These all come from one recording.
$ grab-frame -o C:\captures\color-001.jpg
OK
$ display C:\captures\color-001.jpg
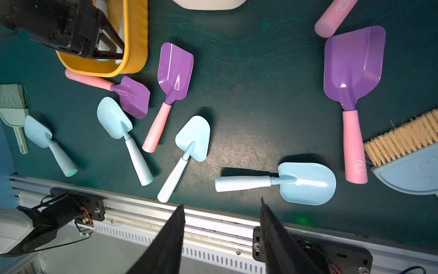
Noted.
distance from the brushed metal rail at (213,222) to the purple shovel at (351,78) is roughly 35 centimeters
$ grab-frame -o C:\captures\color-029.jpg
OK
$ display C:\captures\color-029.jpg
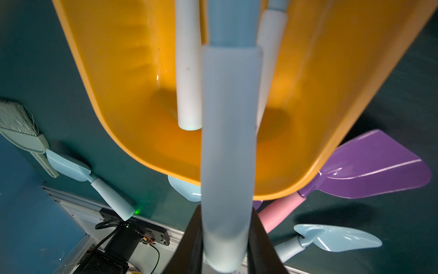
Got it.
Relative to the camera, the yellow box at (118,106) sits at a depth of 12 centimeters.
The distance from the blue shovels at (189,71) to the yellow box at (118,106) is 6 centimeters.
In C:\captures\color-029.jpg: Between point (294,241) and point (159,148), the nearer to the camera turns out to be point (159,148).
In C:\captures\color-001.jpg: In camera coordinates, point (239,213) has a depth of 32 centimeters.
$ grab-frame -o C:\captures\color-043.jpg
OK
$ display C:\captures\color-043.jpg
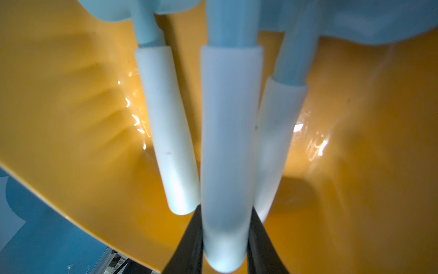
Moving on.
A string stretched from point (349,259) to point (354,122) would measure 6 centimeters.
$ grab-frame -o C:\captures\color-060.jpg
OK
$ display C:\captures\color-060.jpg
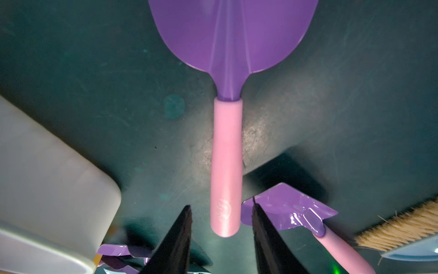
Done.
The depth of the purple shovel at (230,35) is 8 centimeters.
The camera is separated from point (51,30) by 9 centimeters.
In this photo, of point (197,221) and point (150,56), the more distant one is point (197,221).
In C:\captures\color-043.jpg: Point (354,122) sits 7 centimeters from the camera.
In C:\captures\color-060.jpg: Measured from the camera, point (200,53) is 8 centimeters away.
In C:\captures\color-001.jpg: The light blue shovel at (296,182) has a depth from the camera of 27 centimeters.
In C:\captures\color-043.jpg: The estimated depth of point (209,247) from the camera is 6 centimeters.
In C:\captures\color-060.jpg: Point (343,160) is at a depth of 12 centimeters.
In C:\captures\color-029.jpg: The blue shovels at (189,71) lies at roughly 12 centimeters from the camera.
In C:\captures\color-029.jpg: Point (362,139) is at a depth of 12 centimeters.
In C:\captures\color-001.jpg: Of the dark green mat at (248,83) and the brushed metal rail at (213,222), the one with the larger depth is the brushed metal rail.
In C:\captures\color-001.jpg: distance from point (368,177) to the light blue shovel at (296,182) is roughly 11 centimeters
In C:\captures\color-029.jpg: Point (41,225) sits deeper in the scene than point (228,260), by 40 centimeters.
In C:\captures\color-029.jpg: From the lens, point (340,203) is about 19 centimeters away.
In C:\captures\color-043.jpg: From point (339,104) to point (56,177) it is 15 centimeters.
